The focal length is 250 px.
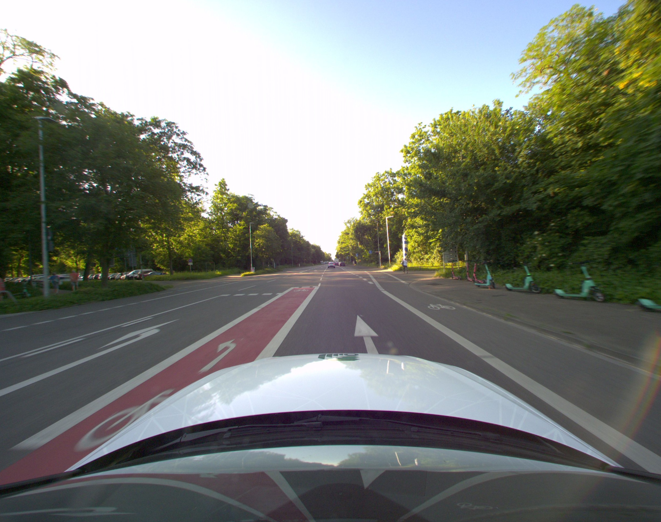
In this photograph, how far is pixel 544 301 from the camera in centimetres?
743

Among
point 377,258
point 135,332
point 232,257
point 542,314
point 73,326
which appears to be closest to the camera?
point 135,332

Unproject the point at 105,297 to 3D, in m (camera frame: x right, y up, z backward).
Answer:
(-12.36, -2.03, -13.33)

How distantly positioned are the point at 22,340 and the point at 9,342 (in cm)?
18

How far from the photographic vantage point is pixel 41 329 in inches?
259

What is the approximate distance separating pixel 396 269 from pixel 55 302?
99.4 ft

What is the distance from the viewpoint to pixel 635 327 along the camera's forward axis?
182 inches

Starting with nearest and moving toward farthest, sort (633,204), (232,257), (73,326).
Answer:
(73,326)
(633,204)
(232,257)

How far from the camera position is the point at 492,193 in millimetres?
13353

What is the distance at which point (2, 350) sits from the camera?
4.78m

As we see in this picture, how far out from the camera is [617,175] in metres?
6.31

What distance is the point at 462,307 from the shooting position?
7.75 metres

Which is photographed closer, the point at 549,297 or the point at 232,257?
the point at 549,297

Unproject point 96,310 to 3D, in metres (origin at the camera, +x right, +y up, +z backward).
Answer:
(-9.37, -1.96, -9.69)

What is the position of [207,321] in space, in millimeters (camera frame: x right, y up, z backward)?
(-3460, -1642, -6698)

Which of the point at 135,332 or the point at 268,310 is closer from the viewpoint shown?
the point at 135,332

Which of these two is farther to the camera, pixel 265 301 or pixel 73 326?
pixel 265 301

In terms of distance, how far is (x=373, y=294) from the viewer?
36.5ft

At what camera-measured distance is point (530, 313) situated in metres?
6.25

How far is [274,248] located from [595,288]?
42.2m

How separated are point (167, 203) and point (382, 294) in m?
12.7

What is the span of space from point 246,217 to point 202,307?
163 ft

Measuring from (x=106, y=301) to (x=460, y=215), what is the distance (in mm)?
19104
